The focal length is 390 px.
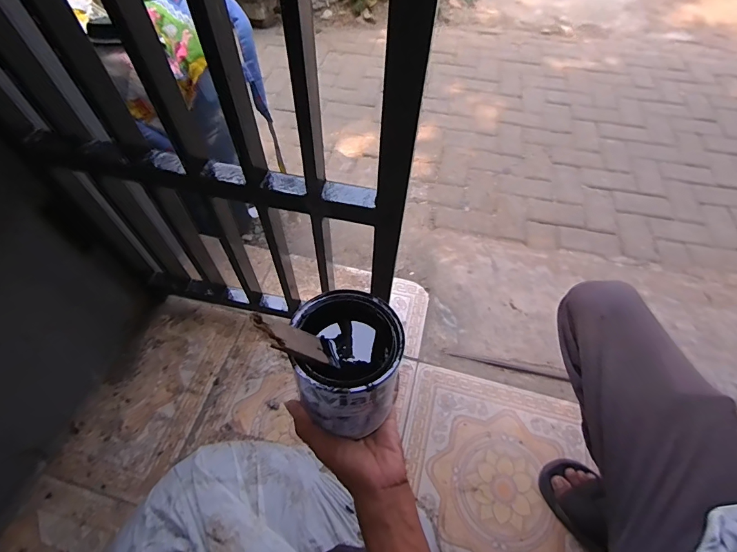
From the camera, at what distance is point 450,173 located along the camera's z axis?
4.930 feet

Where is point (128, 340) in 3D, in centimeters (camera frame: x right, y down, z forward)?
(-54.0, 14.5, 86.9)

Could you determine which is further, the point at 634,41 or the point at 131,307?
the point at 634,41

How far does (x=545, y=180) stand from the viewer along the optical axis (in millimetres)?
1454

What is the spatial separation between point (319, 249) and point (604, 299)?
419mm

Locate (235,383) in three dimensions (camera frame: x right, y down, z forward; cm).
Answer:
(-27.8, 22.5, 81.0)

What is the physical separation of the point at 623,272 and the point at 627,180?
468 millimetres

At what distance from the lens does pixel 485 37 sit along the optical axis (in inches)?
83.18

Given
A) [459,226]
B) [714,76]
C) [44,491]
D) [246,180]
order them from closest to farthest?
[246,180], [44,491], [459,226], [714,76]

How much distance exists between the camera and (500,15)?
7.280 ft

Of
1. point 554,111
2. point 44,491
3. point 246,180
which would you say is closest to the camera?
point 246,180

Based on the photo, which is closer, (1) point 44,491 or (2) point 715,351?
(1) point 44,491

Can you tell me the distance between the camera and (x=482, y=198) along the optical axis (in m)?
1.406

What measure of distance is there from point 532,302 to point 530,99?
116.7 centimetres

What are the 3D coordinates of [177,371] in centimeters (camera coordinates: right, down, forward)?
(-40.5, 20.2, 82.1)

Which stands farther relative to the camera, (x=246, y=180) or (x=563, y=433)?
(x=563, y=433)

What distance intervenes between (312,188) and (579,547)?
0.762m

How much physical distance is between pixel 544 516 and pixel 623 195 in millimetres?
1229

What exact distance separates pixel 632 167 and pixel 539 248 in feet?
2.054

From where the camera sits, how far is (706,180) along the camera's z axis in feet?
4.979

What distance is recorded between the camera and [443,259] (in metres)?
1.210

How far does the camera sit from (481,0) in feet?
7.572

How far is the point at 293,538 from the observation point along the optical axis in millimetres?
584
